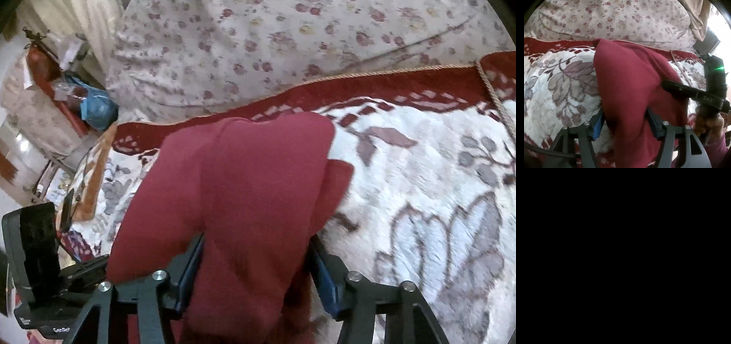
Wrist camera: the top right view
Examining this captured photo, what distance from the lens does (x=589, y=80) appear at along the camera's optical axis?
0.17m

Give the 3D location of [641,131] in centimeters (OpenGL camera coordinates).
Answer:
(1.8, -5.4, -8.4)

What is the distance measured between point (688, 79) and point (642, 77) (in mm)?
385

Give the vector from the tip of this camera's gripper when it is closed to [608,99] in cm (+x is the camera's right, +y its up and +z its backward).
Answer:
(-2.1, 1.9, 3.6)

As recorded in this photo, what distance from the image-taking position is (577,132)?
58 mm

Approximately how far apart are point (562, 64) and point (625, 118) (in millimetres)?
228

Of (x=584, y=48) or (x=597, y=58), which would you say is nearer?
(x=597, y=58)

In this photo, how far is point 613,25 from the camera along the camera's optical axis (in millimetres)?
311

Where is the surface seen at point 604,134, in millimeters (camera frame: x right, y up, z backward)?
(-41, -89, -124)

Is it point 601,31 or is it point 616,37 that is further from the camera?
point 616,37

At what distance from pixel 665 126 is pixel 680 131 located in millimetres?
20

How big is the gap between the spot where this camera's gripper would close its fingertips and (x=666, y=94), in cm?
7.6

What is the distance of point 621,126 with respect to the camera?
0.08 m

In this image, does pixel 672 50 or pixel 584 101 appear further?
pixel 672 50

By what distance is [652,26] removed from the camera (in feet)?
1.22

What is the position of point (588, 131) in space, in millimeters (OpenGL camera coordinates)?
(-37, -44, -62)

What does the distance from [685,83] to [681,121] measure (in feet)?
0.97

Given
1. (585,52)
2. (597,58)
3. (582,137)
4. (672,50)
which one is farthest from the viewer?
(672,50)

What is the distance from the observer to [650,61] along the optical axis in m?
0.16

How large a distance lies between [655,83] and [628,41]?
0.36m

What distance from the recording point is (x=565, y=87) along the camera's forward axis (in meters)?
0.14

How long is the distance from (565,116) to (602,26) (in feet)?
1.32

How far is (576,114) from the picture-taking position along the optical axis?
0.12 metres

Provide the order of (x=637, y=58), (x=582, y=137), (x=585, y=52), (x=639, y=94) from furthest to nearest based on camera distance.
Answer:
(x=585, y=52) > (x=637, y=58) > (x=639, y=94) > (x=582, y=137)

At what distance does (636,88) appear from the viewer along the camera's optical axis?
0.341 ft

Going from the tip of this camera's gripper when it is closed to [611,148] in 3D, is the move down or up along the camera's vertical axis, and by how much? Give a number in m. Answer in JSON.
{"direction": "down", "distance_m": 0.083}

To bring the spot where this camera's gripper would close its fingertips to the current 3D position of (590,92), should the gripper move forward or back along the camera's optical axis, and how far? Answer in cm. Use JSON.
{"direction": "forward", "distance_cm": 2.4}
